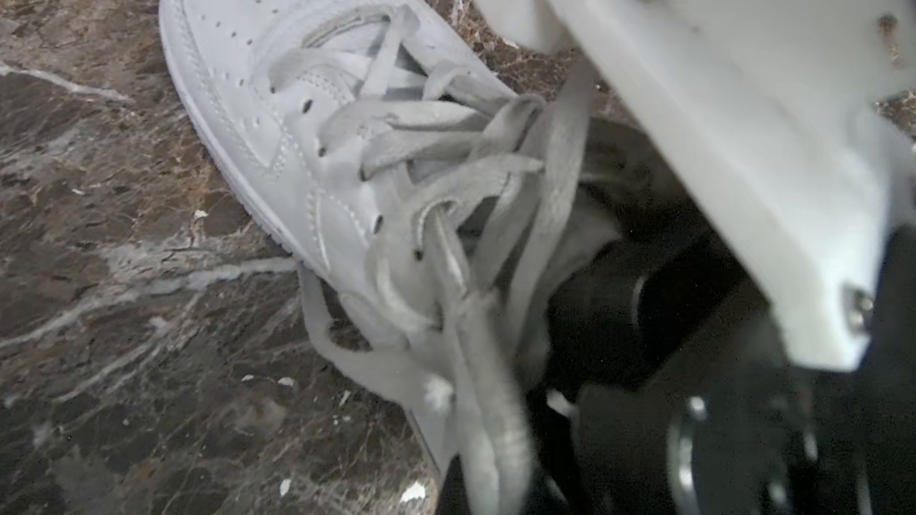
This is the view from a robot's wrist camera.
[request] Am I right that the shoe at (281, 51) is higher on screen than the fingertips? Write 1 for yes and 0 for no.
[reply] 1
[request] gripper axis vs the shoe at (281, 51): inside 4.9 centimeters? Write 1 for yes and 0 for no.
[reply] 0
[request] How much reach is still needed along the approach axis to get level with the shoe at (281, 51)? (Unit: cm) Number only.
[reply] 8.6
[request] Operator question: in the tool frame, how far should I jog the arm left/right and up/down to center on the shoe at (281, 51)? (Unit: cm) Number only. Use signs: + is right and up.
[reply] -5.9, 5.5
